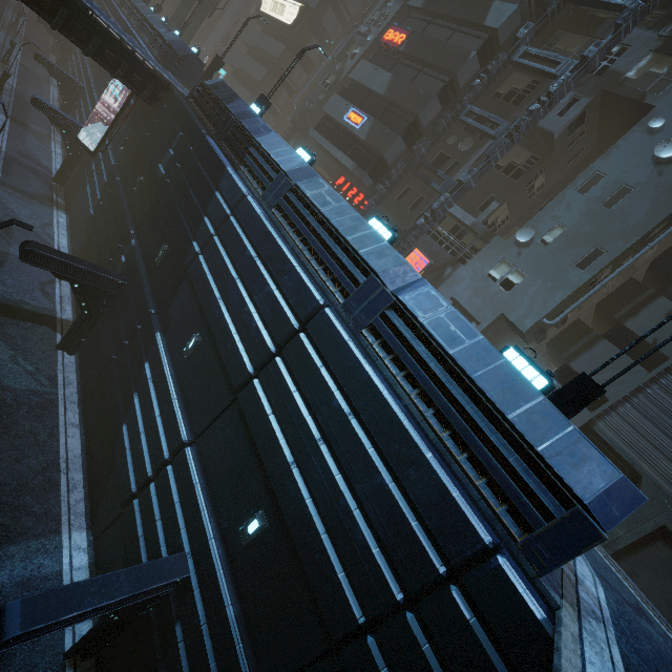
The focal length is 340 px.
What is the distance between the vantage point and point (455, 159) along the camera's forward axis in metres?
22.3

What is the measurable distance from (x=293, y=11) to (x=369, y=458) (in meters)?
47.8

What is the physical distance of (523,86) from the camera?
68.8 ft

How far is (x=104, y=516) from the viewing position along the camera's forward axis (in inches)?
462

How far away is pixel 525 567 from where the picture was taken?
17.4ft

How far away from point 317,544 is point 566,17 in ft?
102

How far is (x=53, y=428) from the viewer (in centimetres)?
1339

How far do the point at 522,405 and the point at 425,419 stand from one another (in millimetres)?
1809

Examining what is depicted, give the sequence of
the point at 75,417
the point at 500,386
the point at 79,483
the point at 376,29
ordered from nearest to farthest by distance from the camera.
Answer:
the point at 500,386, the point at 79,483, the point at 75,417, the point at 376,29

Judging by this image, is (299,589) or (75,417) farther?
(75,417)

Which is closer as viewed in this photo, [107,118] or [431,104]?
[431,104]

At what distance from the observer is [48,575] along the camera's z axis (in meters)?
10.4

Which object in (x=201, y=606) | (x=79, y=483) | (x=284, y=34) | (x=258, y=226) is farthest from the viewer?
(x=284, y=34)

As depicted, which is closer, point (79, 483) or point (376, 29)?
point (79, 483)

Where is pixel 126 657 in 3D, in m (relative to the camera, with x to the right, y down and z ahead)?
(-5.83, 8.95, 9.34)

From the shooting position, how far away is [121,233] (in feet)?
56.1

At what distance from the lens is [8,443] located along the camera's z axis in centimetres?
1198

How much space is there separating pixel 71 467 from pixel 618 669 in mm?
16369

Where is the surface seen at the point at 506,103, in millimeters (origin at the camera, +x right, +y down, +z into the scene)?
(10775, -14687, 21219)

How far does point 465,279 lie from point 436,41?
16.0 meters

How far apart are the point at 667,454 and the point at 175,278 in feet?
64.4

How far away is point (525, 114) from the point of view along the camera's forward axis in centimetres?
1811

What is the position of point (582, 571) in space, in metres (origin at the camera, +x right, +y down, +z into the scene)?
(5.62, 5.38, 7.67)
